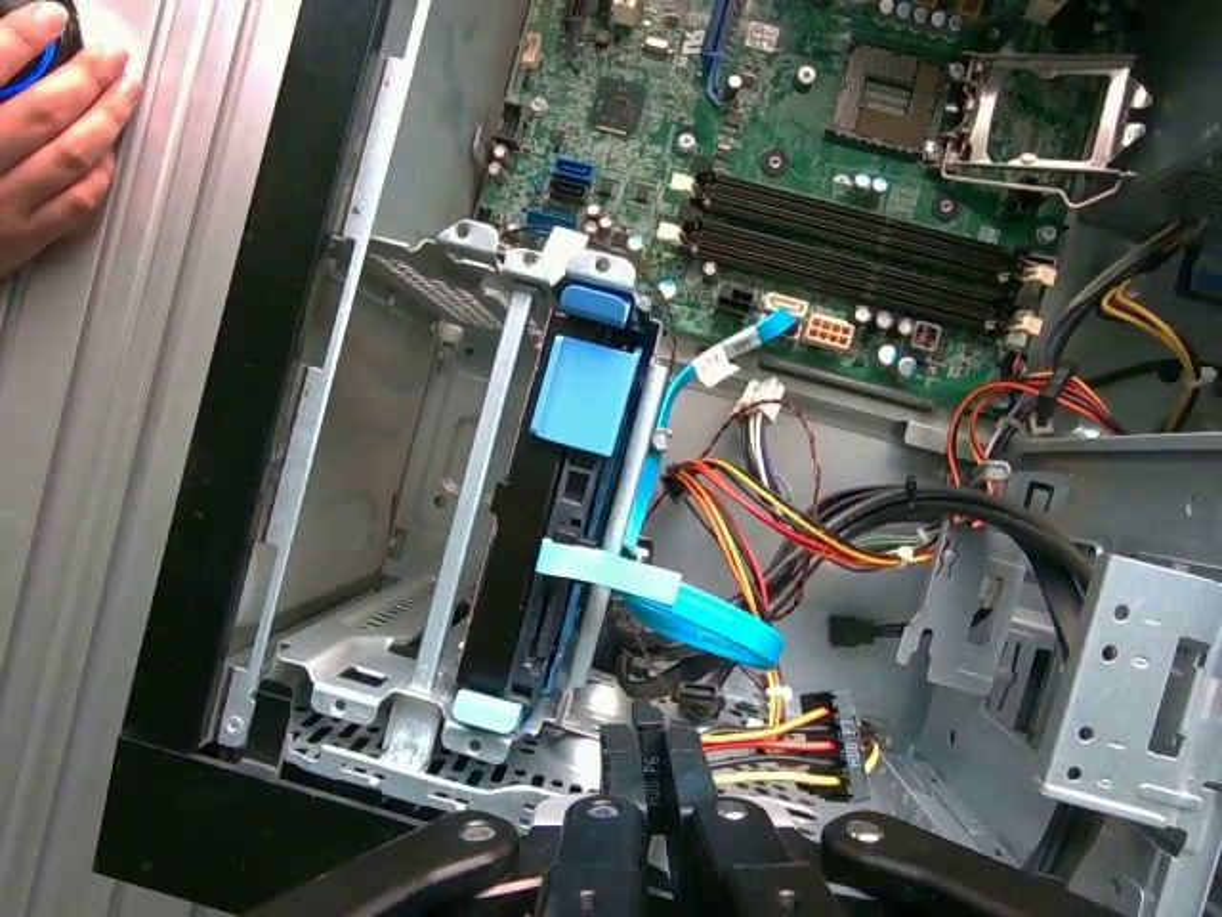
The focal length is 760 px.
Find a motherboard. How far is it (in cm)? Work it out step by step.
Pixel: (753, 148)
Opposite edges: (522, 47), (1063, 222)
Apparent span = √((1063 − 522)² + (222 − 47)²) = 569 px
Actual span ≈ 24.0 cm
Depth = focal length × actual span ÷ apparent span = 760 × 24.0 ÷ 569 = 32.1 cm
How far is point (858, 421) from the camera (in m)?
0.332
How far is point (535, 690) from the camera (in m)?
0.194
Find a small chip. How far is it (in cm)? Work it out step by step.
Pixel: (617, 113)
Opposite edges: (612, 132), (624, 81)
Apparent span = √((624 − 612)² + (132 − 81)²) = 52 px
Actual span ≈ 2.2 cm
Depth = focal length × actual span ÷ apparent span = 760 × 2.2 ÷ 52 = 32.2 cm
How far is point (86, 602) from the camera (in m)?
0.360
